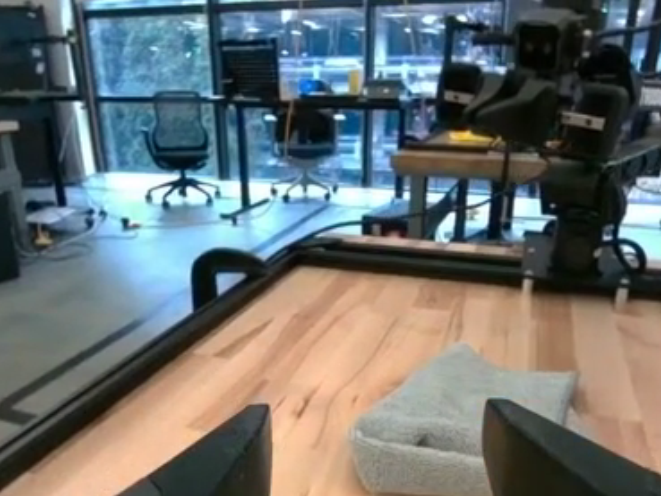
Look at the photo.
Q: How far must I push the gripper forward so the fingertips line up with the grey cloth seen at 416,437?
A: 0.226 m.
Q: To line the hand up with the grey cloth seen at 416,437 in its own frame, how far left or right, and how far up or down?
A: Go 0.049 m right and 0.137 m down.
